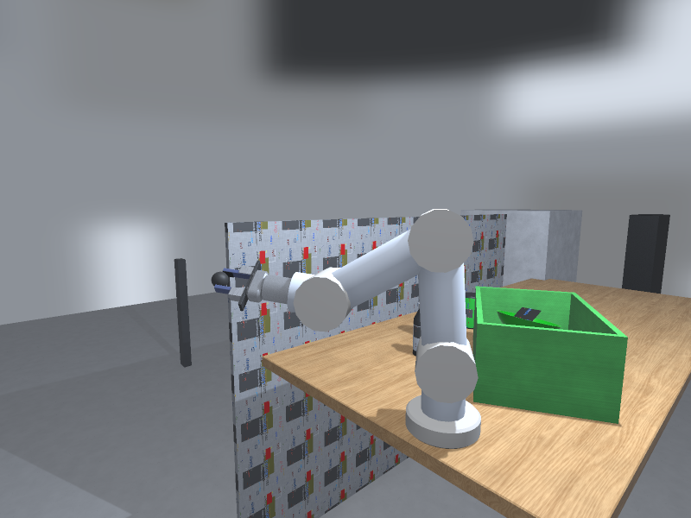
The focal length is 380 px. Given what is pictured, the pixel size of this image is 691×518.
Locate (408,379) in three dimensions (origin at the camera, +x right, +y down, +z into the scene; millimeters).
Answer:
(150, 284, 906)

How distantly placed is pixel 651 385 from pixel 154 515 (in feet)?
5.63

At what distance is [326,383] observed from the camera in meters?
0.88

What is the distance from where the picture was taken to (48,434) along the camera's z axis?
200.7 centimetres

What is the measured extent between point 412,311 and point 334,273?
42.70 inches

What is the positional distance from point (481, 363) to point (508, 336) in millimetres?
80

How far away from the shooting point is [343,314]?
683 mm

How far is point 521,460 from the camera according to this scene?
24.37 inches

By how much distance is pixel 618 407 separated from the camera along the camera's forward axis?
71.9cm

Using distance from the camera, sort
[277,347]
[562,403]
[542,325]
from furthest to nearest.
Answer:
[277,347] > [542,325] > [562,403]

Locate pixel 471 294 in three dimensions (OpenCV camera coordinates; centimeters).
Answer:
(42.1, 12.0, 128.5)

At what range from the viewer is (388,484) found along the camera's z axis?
5.422 feet

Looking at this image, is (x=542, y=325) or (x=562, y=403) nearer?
(x=562, y=403)

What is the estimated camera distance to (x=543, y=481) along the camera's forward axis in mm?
573

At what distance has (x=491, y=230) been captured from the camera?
6.988ft

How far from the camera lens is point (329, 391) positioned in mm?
847

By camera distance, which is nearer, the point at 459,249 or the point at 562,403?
the point at 459,249

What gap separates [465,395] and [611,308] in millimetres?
1240

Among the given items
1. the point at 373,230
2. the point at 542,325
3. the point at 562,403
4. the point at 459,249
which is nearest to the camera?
the point at 459,249

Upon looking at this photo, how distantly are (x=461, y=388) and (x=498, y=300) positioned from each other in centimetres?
54.5

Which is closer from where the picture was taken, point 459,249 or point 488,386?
point 459,249

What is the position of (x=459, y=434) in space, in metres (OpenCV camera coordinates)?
(0.191, 0.294, 0.641)

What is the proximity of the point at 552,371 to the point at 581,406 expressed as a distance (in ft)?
0.27
